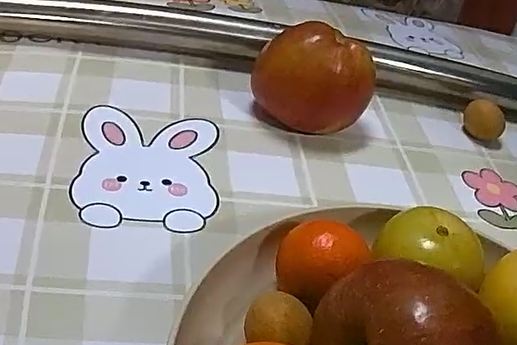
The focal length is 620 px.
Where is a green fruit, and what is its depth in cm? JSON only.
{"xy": [436, 237], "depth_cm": 24.1}
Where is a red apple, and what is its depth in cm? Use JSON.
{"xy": [395, 319], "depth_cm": 18.1}
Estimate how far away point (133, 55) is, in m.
0.36
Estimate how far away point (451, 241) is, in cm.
24.2
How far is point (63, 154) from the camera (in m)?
0.28
